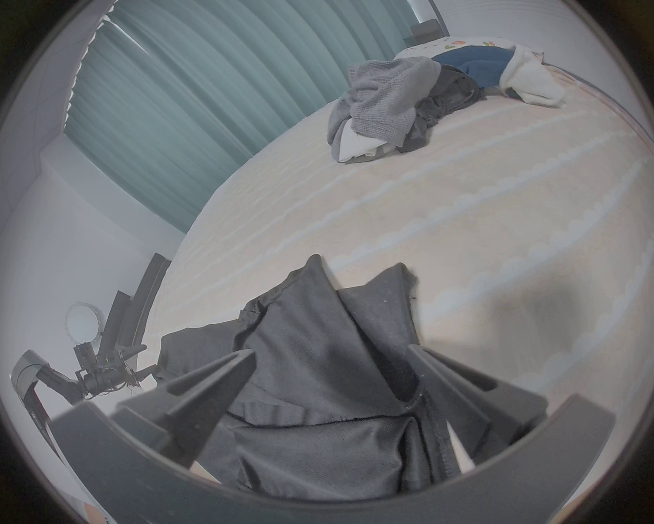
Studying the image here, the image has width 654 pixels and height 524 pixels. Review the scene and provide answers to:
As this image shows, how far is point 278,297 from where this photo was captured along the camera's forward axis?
0.205 metres

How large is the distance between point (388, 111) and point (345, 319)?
0.254 meters

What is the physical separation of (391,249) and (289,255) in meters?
0.139

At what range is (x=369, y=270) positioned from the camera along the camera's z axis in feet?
0.535

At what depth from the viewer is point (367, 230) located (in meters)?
0.189

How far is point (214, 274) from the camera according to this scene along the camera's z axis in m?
0.367

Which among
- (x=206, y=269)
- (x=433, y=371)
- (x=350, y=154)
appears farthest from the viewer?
(x=206, y=269)

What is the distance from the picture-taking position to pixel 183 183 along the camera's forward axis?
144.8 centimetres

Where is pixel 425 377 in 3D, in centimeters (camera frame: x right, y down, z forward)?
(4.8, 5.6, 7.0)

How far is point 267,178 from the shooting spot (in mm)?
513

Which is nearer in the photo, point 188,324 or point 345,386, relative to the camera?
point 345,386

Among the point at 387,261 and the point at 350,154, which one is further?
the point at 350,154

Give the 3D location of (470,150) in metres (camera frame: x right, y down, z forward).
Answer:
(0.181, -0.140, 0.160)

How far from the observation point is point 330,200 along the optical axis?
25.5cm

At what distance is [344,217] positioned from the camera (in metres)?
0.219

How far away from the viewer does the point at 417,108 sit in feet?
0.657

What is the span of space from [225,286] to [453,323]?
34.8cm

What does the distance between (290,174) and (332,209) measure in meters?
0.249

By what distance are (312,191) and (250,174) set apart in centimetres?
59.9

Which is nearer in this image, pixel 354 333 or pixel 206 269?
pixel 354 333

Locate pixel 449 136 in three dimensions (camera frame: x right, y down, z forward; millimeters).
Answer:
(178, -181, 190)

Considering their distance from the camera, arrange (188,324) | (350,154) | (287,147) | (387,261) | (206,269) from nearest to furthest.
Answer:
(387,261) < (350,154) < (188,324) < (206,269) < (287,147)

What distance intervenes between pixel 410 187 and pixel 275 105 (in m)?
1.387
